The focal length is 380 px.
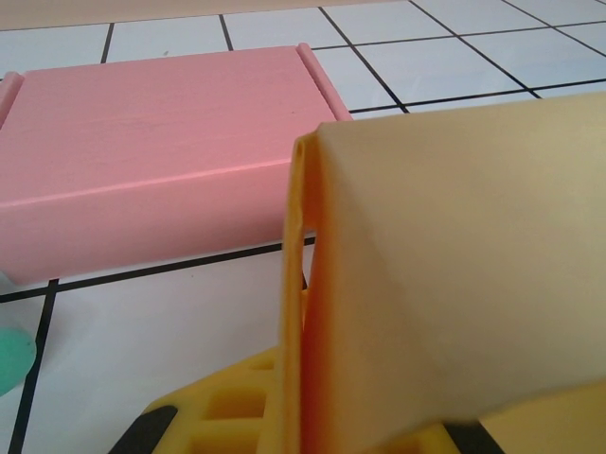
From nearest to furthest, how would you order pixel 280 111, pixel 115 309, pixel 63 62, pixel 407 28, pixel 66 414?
pixel 66 414
pixel 115 309
pixel 280 111
pixel 63 62
pixel 407 28

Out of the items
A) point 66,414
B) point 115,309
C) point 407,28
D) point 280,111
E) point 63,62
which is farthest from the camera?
point 407,28

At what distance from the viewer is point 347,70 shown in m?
0.284

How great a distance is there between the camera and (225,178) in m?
0.141

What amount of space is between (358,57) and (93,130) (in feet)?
0.718

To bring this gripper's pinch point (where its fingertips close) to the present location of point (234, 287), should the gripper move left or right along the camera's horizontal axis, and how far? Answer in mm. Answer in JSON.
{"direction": "left", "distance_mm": 29}

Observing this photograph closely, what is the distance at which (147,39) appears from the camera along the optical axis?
319mm

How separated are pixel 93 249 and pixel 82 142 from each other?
1.71 inches

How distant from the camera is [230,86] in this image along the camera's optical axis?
180 mm

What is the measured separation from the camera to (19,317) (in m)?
0.143

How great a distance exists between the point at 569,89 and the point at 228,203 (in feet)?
0.880

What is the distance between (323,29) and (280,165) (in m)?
0.250

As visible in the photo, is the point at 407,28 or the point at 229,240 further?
the point at 407,28

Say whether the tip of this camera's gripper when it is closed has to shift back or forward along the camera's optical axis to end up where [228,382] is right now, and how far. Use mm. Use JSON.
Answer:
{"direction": "back", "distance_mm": 22}

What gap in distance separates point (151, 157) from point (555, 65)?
1.036 feet

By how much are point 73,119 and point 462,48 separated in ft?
0.979

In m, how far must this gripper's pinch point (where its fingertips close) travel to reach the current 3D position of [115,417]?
0.072

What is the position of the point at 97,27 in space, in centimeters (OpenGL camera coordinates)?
(-18.5, 18.3, -33.6)

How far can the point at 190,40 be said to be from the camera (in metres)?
0.319

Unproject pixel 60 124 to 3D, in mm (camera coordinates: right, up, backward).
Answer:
(-103, 45, -158)

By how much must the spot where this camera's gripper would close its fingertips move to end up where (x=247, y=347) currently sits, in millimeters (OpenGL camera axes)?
(-21, -9, -42)

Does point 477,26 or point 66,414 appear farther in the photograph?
point 477,26

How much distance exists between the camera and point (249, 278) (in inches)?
6.16

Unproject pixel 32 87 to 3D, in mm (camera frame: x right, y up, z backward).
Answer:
(-129, 68, -178)

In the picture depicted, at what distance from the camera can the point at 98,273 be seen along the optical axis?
157mm

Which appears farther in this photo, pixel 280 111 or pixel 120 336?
pixel 280 111

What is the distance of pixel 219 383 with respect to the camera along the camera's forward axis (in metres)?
0.071
